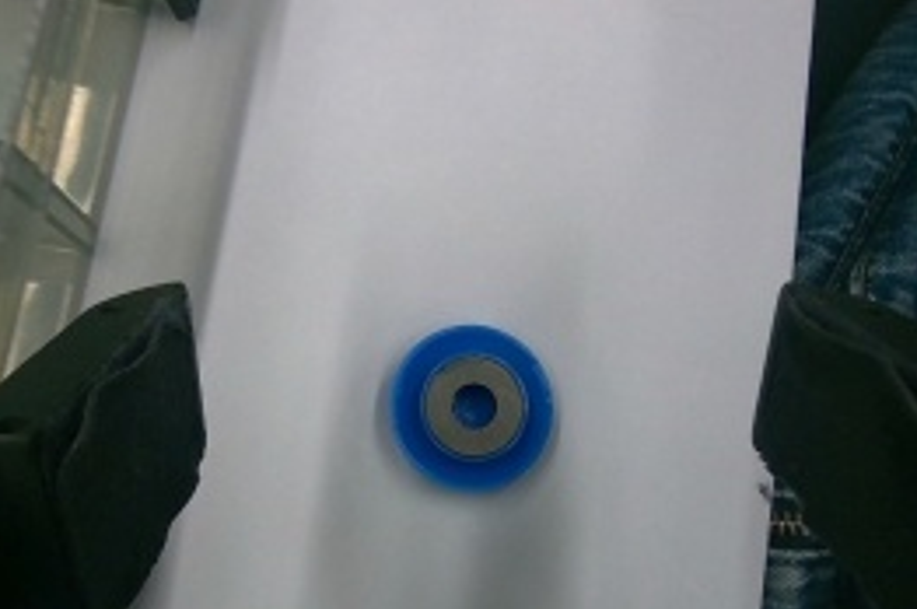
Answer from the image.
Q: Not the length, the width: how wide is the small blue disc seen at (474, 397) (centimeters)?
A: About 2.9 cm, judging by the image.
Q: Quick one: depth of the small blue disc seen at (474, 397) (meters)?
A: The depth is 0.138 m.
